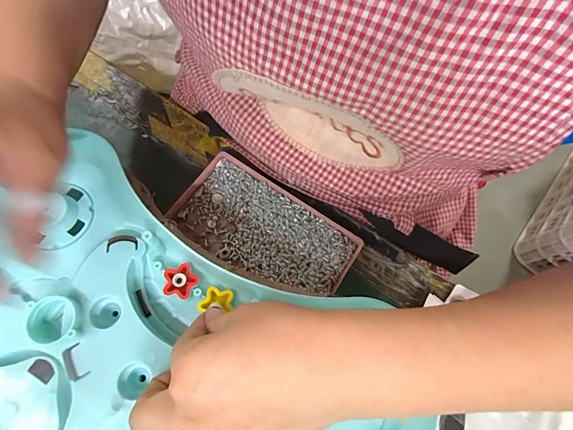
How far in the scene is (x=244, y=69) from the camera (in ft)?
0.574

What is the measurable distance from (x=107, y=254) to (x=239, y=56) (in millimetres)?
170

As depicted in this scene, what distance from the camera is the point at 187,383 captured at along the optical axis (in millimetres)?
156

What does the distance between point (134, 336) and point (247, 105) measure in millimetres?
185

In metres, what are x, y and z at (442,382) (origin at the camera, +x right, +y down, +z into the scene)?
(0.065, 0.070, 0.139)

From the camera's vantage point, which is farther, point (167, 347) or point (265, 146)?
point (265, 146)

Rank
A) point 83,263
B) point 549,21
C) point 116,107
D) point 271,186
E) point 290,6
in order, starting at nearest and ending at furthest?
point 549,21
point 290,6
point 83,263
point 271,186
point 116,107

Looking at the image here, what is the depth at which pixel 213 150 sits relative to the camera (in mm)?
332

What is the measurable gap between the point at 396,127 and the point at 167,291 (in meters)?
0.194

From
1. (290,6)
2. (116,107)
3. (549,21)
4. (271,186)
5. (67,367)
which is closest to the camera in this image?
(549,21)

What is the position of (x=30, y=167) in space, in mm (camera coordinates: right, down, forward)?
(-125, -23, 155)

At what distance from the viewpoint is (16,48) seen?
0.635 ft

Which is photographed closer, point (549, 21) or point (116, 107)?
point (549, 21)

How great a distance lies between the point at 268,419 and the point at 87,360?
0.444 ft

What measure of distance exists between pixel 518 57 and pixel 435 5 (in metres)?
0.037

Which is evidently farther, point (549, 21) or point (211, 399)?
point (211, 399)

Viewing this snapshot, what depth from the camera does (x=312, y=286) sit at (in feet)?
0.915

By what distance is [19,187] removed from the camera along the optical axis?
14.9 cm

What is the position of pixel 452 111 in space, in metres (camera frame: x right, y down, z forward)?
(0.072, -0.045, 0.142)

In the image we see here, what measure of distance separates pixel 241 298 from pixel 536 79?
21.4cm

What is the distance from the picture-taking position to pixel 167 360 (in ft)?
0.704

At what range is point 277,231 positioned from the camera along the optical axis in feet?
0.958

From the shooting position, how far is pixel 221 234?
0.298m
